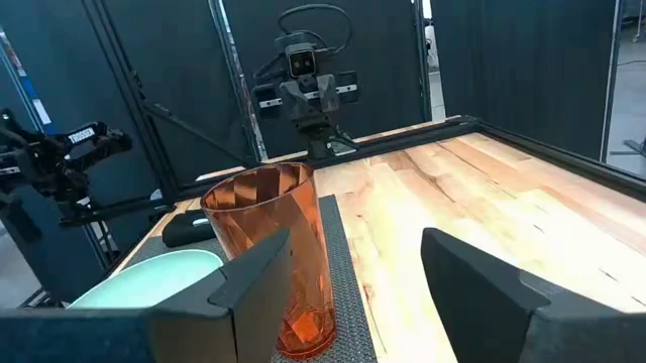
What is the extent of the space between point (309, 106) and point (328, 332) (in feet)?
1.257

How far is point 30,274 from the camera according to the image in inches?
106.36

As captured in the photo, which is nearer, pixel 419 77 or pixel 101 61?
pixel 101 61

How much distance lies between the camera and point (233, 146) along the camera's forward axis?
152.1 cm

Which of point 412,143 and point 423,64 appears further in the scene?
point 423,64

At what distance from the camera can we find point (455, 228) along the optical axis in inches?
16.53

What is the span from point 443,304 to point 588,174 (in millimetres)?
503

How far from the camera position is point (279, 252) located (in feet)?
0.277

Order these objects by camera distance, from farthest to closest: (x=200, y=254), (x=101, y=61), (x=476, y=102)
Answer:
(x=476, y=102) → (x=101, y=61) → (x=200, y=254)

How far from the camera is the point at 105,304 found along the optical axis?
1.336 ft

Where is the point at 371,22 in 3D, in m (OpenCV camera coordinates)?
(0.206, -0.686, 1.387)

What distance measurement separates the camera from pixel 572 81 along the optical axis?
4.693 feet

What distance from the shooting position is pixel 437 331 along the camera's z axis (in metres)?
0.283

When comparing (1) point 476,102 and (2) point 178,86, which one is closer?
(2) point 178,86

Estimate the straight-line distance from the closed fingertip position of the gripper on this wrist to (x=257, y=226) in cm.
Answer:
12.3

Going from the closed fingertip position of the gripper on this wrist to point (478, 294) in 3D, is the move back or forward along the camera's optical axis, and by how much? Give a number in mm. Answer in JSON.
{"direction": "back", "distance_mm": 36}

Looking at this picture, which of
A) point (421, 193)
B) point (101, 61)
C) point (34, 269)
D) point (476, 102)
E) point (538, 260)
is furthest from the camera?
point (34, 269)

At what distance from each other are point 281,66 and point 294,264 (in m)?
0.470

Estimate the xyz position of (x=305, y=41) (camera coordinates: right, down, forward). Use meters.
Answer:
(-0.033, -0.259, 0.596)

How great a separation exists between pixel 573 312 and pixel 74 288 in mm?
2742

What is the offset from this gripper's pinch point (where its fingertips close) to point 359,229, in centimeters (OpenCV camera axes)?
(4.1, 4.7, 36.1)

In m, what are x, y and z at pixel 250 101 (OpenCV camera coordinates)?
(-0.324, -0.367, 1.456)

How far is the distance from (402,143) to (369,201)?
27.8cm

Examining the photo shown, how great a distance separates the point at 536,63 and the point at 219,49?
1403 mm

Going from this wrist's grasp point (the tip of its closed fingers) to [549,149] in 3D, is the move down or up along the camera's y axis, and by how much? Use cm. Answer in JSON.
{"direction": "up", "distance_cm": 7.6}

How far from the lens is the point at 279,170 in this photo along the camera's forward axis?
0.940ft

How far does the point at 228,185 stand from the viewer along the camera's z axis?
27.9 centimetres
